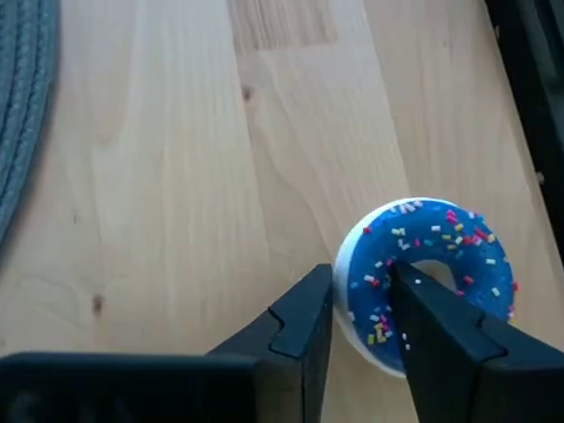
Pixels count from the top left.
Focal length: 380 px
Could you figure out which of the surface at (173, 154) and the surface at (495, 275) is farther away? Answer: the surface at (173, 154)
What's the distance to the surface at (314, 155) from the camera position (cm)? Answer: 12.6 centimeters
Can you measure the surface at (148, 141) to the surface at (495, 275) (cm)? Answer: 11.0 centimeters
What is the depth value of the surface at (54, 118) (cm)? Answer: 12.3 centimeters
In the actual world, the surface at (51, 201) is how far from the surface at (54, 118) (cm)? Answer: 2.6 centimeters
